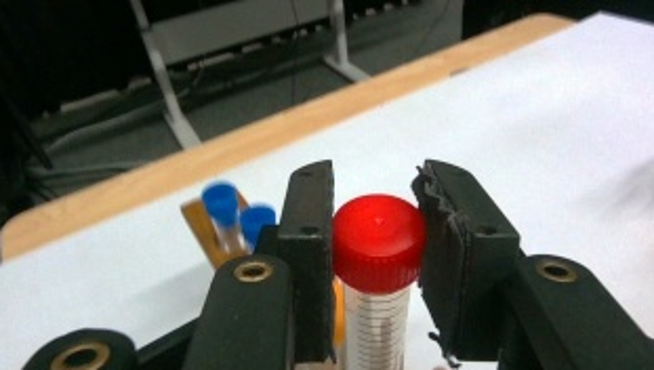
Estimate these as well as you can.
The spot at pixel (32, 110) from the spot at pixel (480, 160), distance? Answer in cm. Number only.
208.2

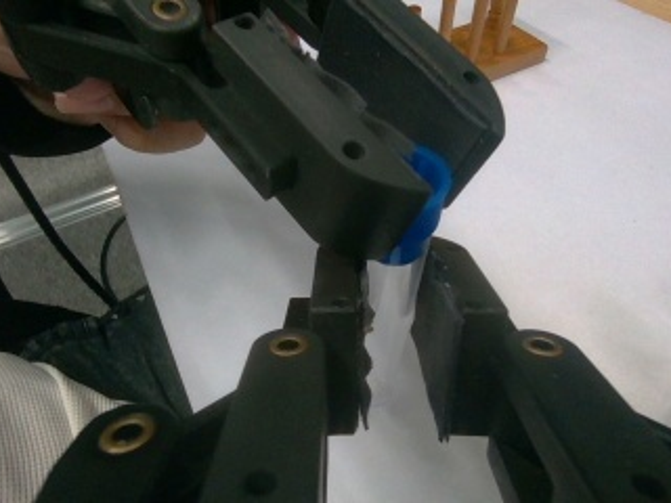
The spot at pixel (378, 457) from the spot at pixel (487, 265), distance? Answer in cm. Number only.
12.3

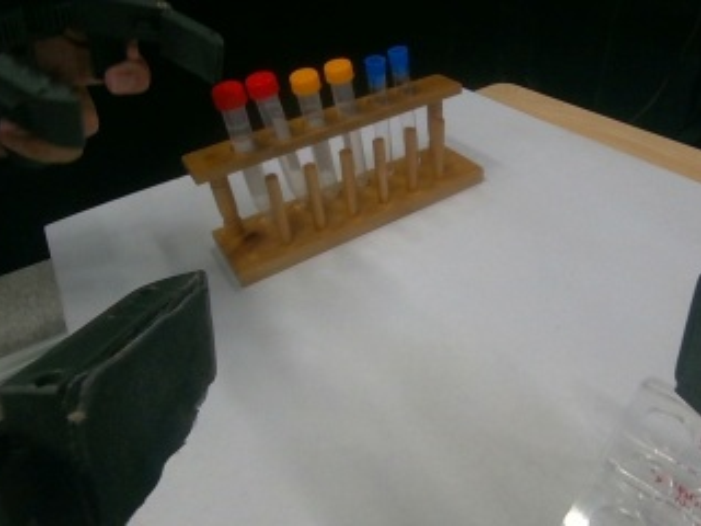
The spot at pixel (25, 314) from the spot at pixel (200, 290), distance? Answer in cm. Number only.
153.8

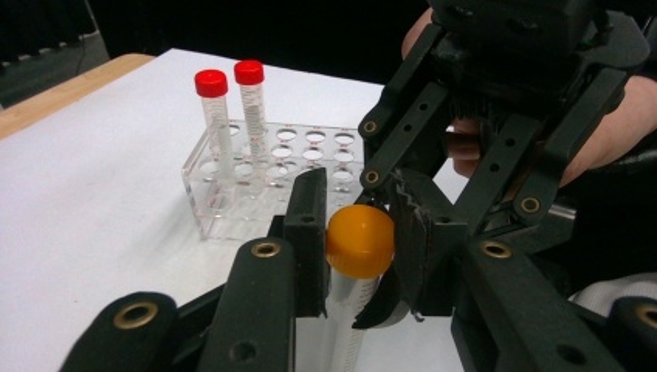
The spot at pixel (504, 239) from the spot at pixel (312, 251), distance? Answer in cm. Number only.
6.7

